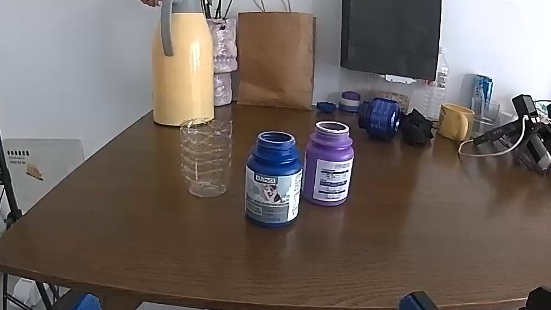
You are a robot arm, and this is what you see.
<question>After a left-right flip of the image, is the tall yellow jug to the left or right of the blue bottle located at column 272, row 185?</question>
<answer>right</answer>
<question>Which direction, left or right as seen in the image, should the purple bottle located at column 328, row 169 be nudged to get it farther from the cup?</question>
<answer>right</answer>
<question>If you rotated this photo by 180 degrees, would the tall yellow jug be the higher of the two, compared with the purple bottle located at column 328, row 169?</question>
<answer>no</answer>
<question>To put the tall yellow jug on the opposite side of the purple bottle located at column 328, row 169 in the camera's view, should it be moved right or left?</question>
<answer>right</answer>
